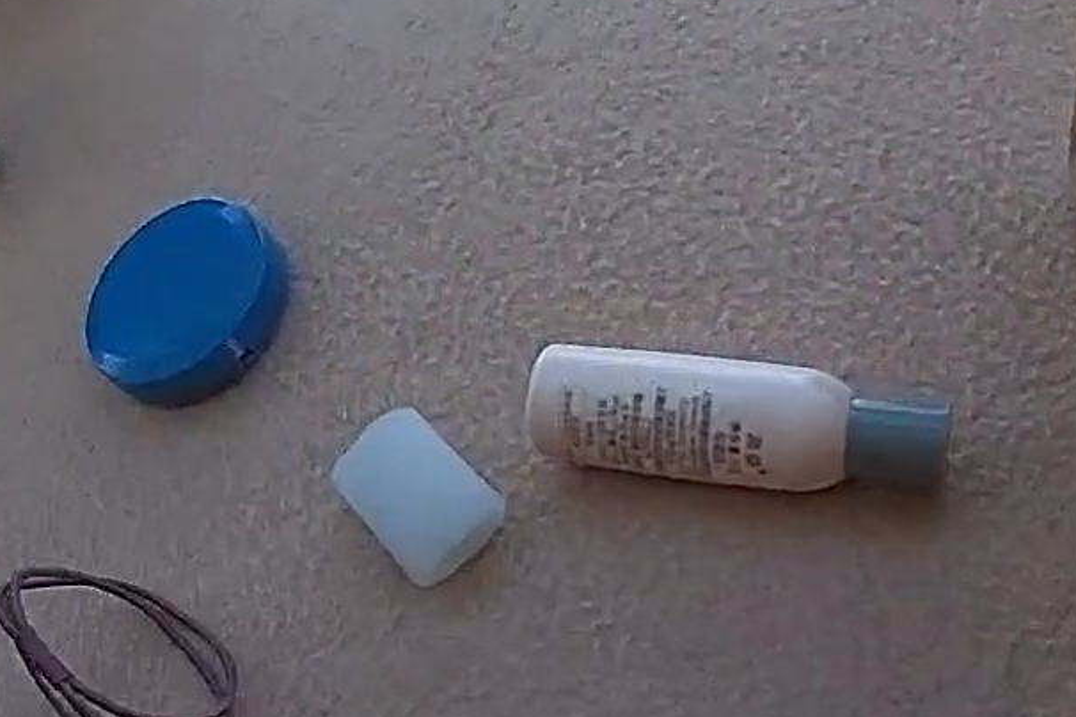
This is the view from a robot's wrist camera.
1. Pulling a string tight with the small translucent white cap near x=418, y=496 as the anchor and the blue cap near x=190, y=297 as the far end, which way does it stretch in the image, right or left?
left
2. In a horizontally flipped copy of this photo, which side would the small translucent white cap near x=418, y=496 be on compared with the blue cap near x=190, y=297, right or left?
left
3. If the picture were mirrored top-to-bottom, would the small translucent white cap near x=418, y=496 then sit nearer the top edge than the blue cap near x=190, y=297?
yes
